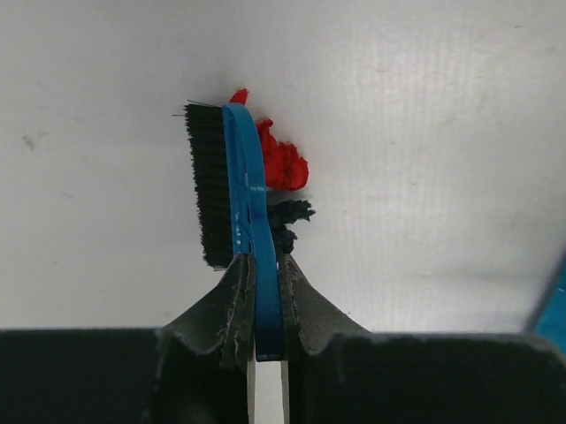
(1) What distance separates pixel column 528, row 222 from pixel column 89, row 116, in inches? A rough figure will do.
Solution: approximately 10 inches
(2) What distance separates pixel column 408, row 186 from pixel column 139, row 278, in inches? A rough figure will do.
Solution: approximately 7 inches
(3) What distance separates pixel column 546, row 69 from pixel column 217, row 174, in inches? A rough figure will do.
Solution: approximately 7 inches
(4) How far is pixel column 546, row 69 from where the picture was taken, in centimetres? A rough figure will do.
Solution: approximately 19 centimetres
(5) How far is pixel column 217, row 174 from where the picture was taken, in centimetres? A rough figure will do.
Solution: approximately 22 centimetres
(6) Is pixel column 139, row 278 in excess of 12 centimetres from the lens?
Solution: yes
